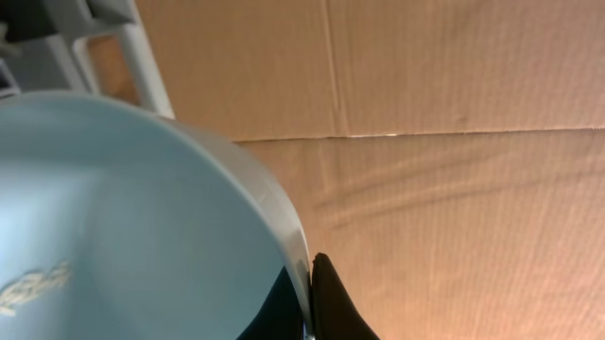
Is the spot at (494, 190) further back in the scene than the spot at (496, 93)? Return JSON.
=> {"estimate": true}
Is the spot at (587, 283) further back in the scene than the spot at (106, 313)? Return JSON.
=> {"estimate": true}
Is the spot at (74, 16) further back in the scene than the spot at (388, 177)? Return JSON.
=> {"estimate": false}
